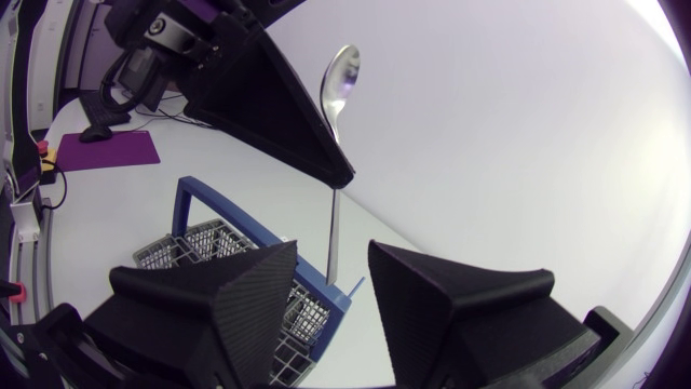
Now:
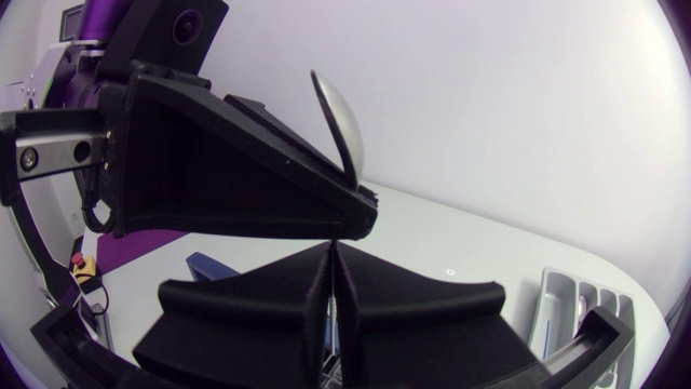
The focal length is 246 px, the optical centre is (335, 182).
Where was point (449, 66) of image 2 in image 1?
[441, 112]
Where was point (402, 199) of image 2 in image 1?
[352, 207]
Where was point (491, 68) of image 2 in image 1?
[476, 129]
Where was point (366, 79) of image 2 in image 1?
[364, 92]
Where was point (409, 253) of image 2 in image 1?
[347, 253]
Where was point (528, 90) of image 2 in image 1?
[499, 159]
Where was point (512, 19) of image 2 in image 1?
[512, 98]
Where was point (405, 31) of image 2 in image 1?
[417, 68]
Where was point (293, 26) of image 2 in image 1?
[322, 17]
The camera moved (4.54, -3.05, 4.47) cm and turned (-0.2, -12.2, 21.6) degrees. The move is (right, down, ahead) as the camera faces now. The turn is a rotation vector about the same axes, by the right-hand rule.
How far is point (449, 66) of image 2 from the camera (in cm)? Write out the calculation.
In image 1: (441, 112)
Lens distortion: too large to triangulate
Estimated depth ≈ 55.4 cm
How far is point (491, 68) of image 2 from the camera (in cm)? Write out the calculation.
In image 1: (476, 129)
Lens distortion: too large to triangulate
Estimated depth ≈ 48.0 cm
